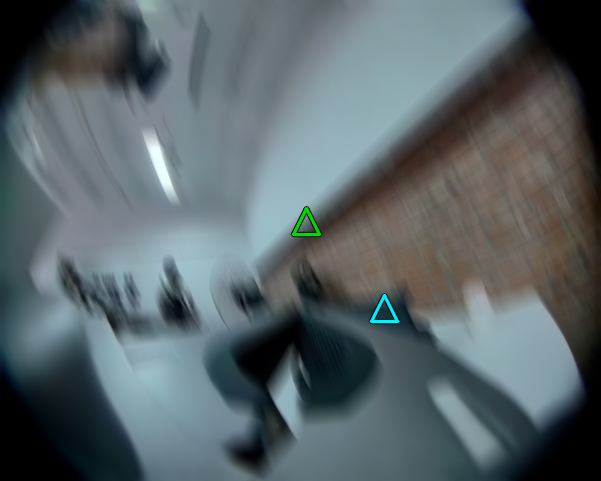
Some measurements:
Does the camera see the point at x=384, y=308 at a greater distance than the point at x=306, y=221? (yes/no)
no
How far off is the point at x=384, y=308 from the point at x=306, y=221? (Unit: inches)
28.6
